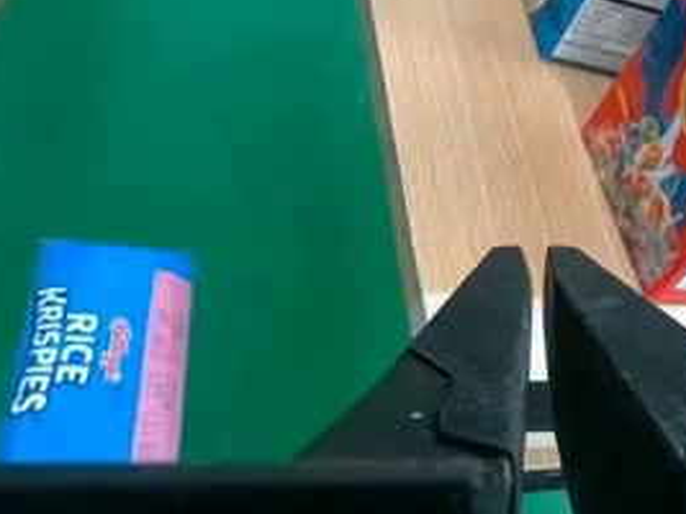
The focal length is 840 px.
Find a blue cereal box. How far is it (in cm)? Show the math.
Location: (98, 381)
Endpoints: (19, 349), (185, 363)
Span in the image = √((185 - 19)² + (363 - 349)²) = 167 px
Real span ≈ 3.8 cm
Depth = focal length × real span / span in the image = 840 × 3.8 / 167 = 19.1 cm
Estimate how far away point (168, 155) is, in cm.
40.7
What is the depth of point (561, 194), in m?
0.274
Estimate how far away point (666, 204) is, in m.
0.250
